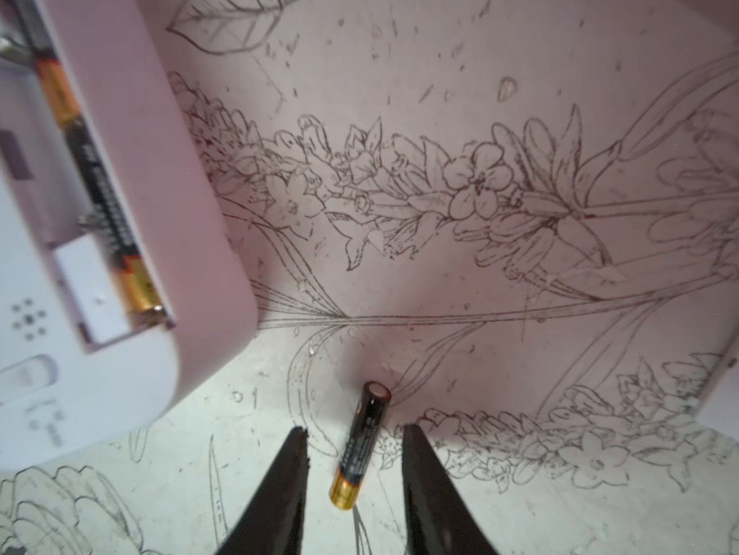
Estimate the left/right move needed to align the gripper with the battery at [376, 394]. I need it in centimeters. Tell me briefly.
0.7cm right.

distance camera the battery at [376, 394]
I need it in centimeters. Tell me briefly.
Estimated at 11.5cm.

